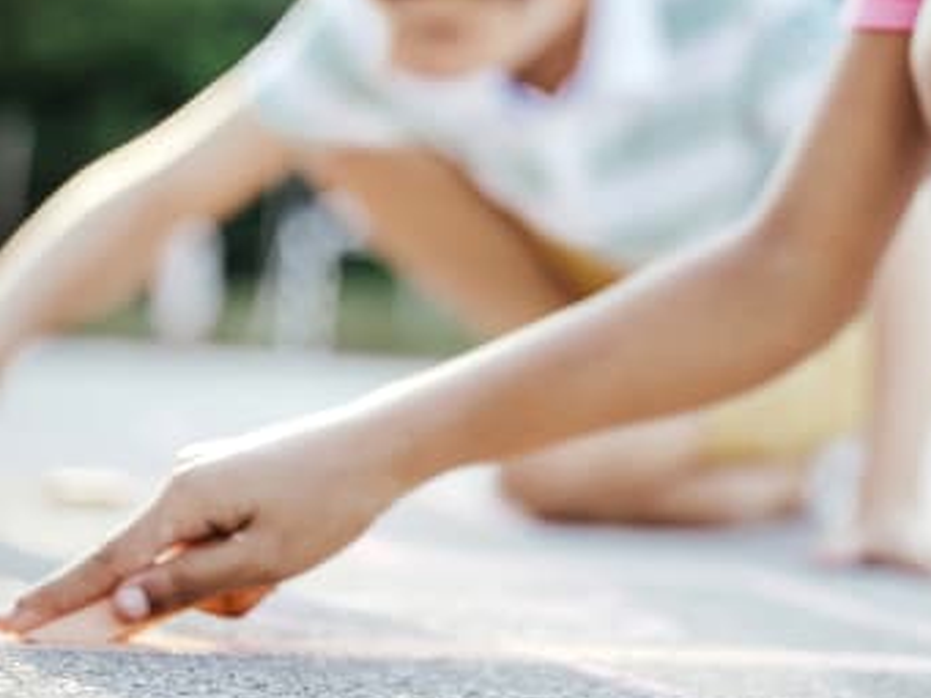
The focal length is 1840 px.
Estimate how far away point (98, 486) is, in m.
2.791
